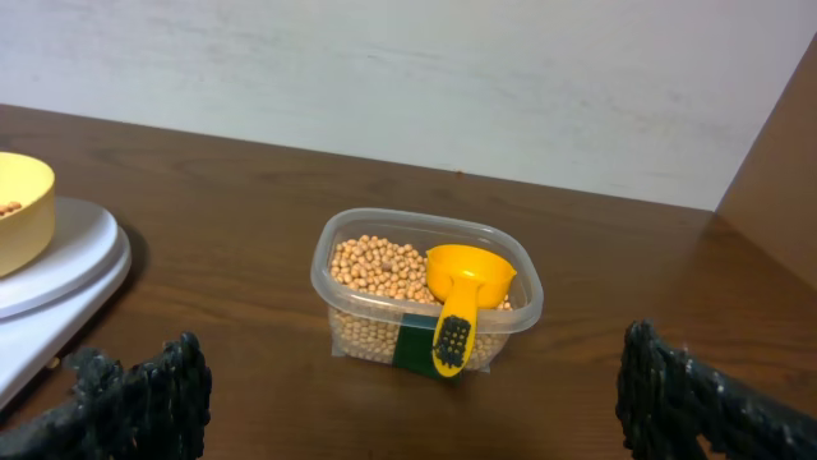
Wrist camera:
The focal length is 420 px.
* **the yellow scoop at pixel (469,275) side relative to gripper (left/right):** Right.
* **side offset from the gripper to the yellow bowl at pixel (27,174):** Left by 10.9 in.
* **the white scale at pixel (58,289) side relative to gripper (left/right):** Left.
* **the yellow bowl at pixel (27,174) along-axis offset from the fingertips:** 8.5 in.
